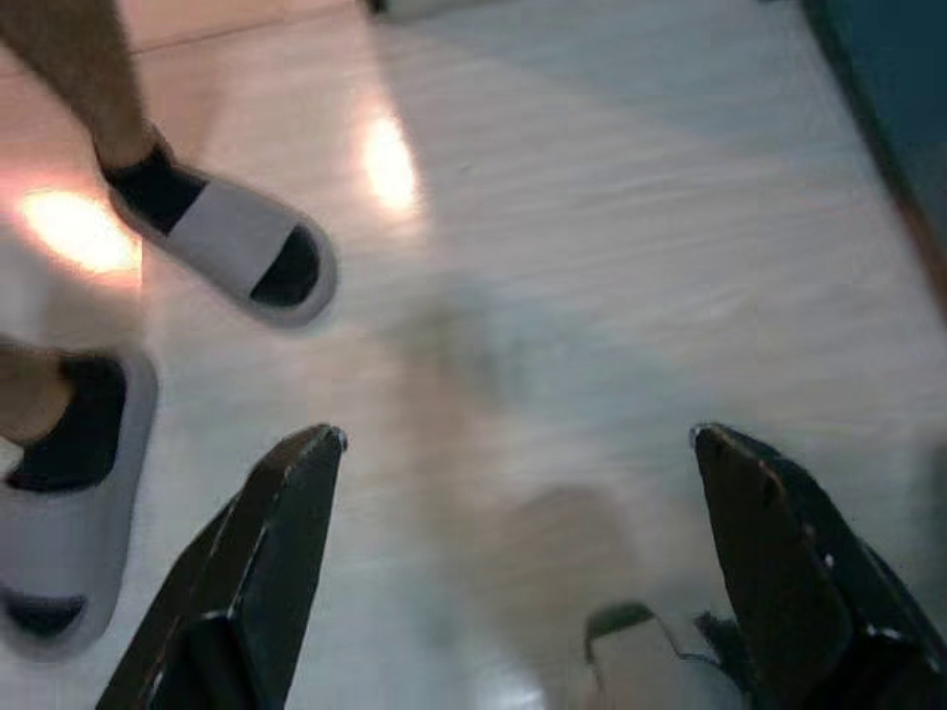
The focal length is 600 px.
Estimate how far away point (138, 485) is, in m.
0.557
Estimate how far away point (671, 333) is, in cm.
56.6
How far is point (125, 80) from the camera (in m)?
0.498
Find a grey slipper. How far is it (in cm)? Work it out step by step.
Position in the image: (231, 235)
Edges: (200, 273), (257, 194)
Size in pixels = √((257 - 200)² + (273 - 194)²) = 97 px
Actual size ≈ 9.6 cm
Distance from the camera = focal length · actual size / size in pixels = 600 · 9.6 / 97 = 59.4 cm
